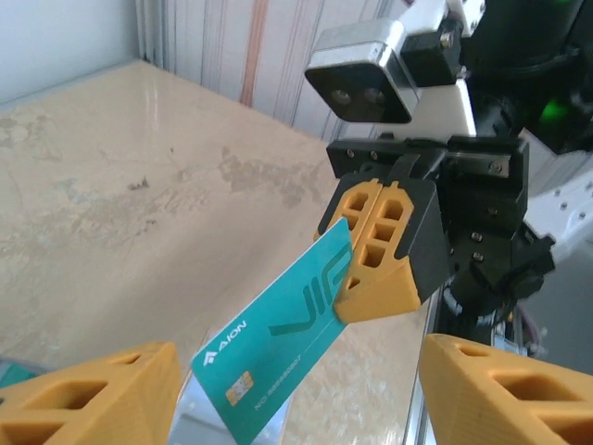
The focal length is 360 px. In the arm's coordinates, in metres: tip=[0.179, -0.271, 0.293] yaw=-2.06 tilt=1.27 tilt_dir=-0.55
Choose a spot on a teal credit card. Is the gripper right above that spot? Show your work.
Teal credit card: at (250, 368)
Where the gripper would land: (266, 416)
Gap right in the picture ≈ -0.008 m
Gap up in the picture ≈ 0.011 m
Picture right, in the arm's axes = (cos(yaw), sin(yaw)) = (cos(-2.06), sin(-2.06)) = (-0.470, -0.883)
Picture up, in the arm's axes = (-sin(yaw), cos(yaw)) = (0.883, -0.470)
Move = gap right * picture right + gap up * picture up = -0.008 * (-0.470, -0.883) + 0.011 * (0.883, -0.470) = (0.013, 0.002) m
New position = tip + move = (0.179, -0.271) + (0.013, 0.002) = (0.192, -0.269) m
Distance to move = sqrt(0.013^2 + 0.002^2) = 0.013 m
Lined up (within 0.02 m)? 0.013 < 0.02, so yes
